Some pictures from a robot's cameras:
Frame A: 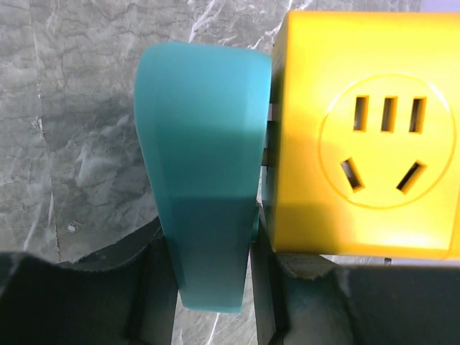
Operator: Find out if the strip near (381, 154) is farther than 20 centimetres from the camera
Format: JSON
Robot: {"result": false}
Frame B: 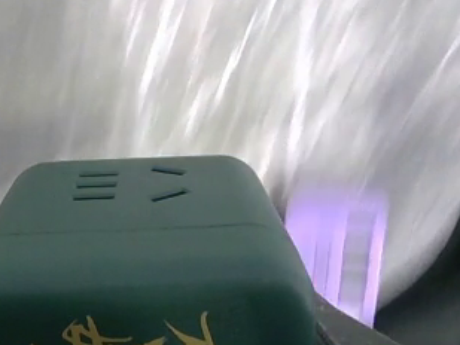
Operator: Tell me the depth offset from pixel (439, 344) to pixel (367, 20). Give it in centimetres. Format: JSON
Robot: {"result_cm": 7.1}
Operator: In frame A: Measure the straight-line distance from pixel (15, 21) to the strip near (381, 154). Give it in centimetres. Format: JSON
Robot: {"result_cm": 15.4}
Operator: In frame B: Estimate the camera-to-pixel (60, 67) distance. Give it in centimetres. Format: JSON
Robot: {"result_cm": 21.4}
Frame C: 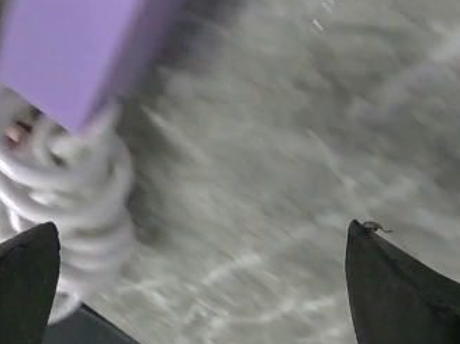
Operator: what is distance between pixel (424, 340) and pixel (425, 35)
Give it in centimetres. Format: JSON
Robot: {"result_cm": 8.8}
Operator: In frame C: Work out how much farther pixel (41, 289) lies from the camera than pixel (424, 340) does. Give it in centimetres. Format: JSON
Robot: {"result_cm": 4.4}
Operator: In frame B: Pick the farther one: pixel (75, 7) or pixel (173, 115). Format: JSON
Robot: {"result": "pixel (173, 115)"}
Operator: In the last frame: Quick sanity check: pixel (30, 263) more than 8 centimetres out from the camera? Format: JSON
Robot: {"result": true}
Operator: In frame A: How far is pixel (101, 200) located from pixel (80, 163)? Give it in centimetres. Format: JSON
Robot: {"result_cm": 2.4}
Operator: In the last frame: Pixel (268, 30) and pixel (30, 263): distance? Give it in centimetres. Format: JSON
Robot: {"result_cm": 9.7}
